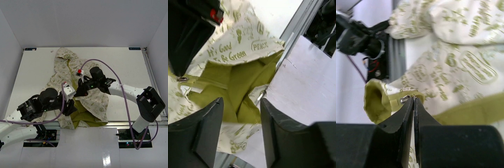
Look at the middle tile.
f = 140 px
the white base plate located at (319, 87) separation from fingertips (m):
0.336
